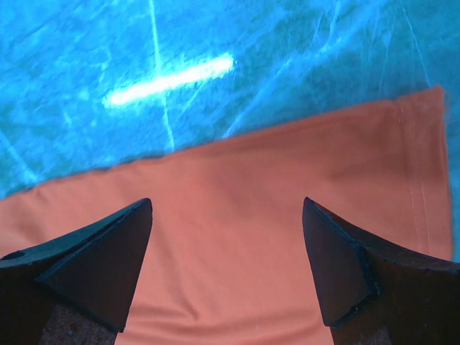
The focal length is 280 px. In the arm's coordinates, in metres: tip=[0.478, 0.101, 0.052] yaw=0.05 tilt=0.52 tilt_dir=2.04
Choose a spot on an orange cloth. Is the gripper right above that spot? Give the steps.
Orange cloth: at (226, 279)
Spot straight below the gripper: (241, 176)
Gap right in the image ≈ -0.013 m
Gap up in the image ≈ -0.091 m
Image right, in the arm's axes = (cos(yaw), sin(yaw)) = (cos(0.05), sin(0.05)) = (0.999, 0.050)
Image up, in the arm's axes = (-sin(yaw), cos(yaw)) = (-0.050, 0.999)
Move = gap right × image right + gap up × image up = -0.013 × (0.999, 0.050) + (-0.091) × (-0.050, 0.999) = (-0.008, -0.092) m
New position = tip + move = (0.478, 0.101) + (-0.008, -0.092) = (0.470, 0.009) m
Length of the move = √((-0.008)² + (-0.092)²) = 0.092 m
Lined up (within 0.02 m)? 0.092 ≥ 0.02, so no
